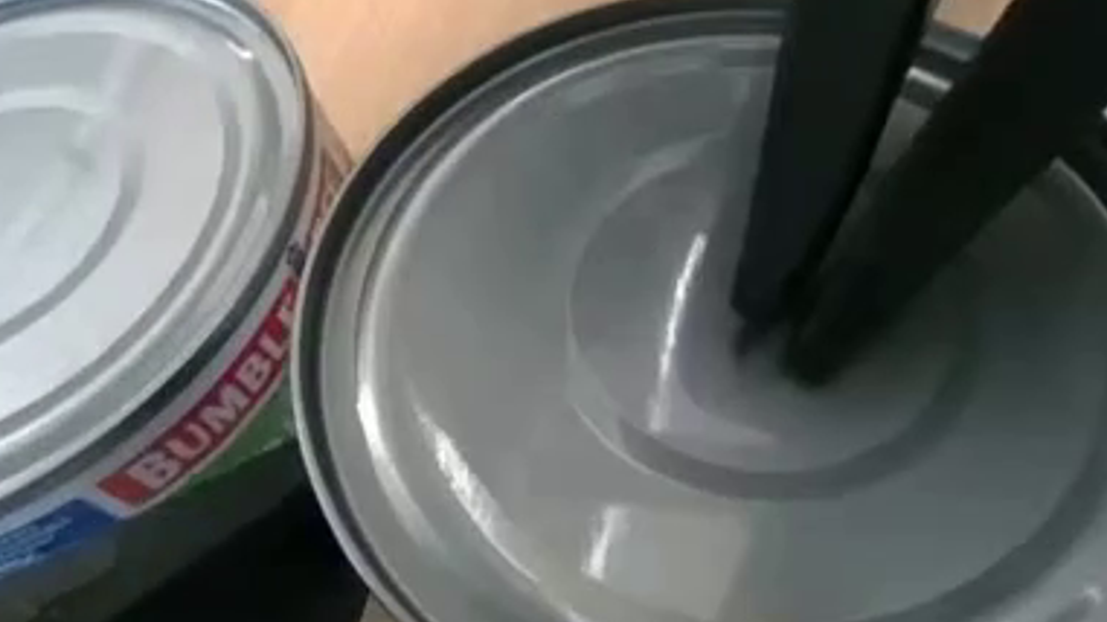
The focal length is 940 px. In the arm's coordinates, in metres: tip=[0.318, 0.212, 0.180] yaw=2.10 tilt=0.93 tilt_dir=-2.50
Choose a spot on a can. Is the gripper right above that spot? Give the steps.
Can: at (774, 585)
Where the gripper would land: (749, 449)
Error right in the picture ≈ 0.003 m
Error up in the picture ≈ -0.021 m
Picture right, in the arm's axes = (cos(yaw), sin(yaw)) = (cos(2.10), sin(2.10)) = (-0.505, 0.863)
Picture up, in the arm's axes = (-sin(yaw), cos(yaw)) = (-0.863, -0.505)
Move = error right * picture right + error up * picture up = 0.003 * (-0.505, 0.863) + (-0.021) * (-0.863, -0.505) = (0.017, 0.013) m
Goal = tip + move = (0.318, 0.212) + (0.017, 0.013) = (0.335, 0.225) m
Length of the move = sqrt(0.017^2 + 0.013^2) = 0.021 m
Lined up (within 0.02 m)? 0.021 >= 0.02, so no
